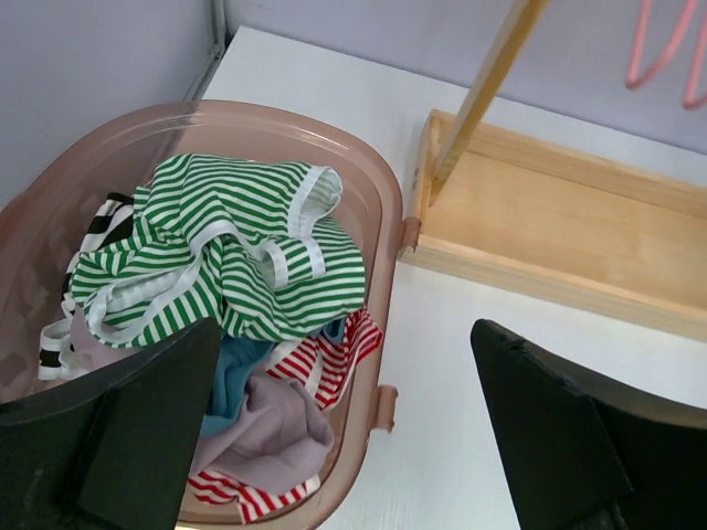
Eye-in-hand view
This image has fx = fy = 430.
**Question:** Which is nearest the camera out of the pink basket at x=387, y=210 and the surface at x=571, y=128?
**Answer:** pink basket at x=387, y=210

**Question:** Which is the far one, the surface at x=444, y=192 or the surface at x=443, y=486?
**Answer:** surface at x=444, y=192

**Question:** Is the surface at x=369, y=62 at less than 56 inches from the camera? Reply YES or NO.
**Answer:** YES

**Question:** Tell me the distance between the camera and the surface at x=407, y=186. Use inches. Just the number.
**Answer:** 24.2

**Question:** distance from camera to the surface at x=242, y=115, in inches? Just the number.
**Answer:** 19.1

**Question:** Tell me if the surface at x=178, y=346 is beyond 3 inches from the camera. Reply YES or NO.
**Answer:** YES

